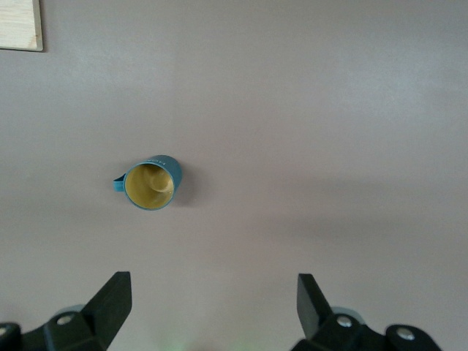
Give me the side offset to the cup, measured from the fingertips. 0.15 m left
